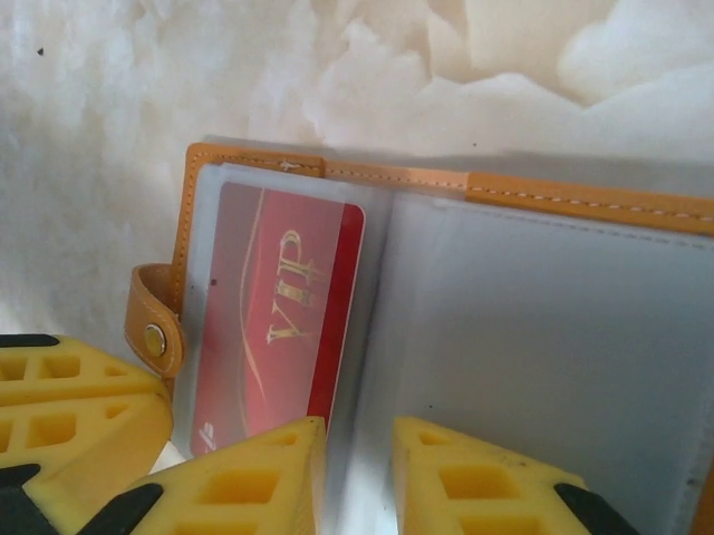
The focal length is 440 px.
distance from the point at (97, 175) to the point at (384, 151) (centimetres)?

That's roughly 14.6 cm.

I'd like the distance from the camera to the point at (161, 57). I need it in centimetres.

Roughly 16.0 cm from the viewpoint.

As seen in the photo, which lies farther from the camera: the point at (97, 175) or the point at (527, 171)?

The point at (97, 175), I'd say.

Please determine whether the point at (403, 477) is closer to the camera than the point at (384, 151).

yes

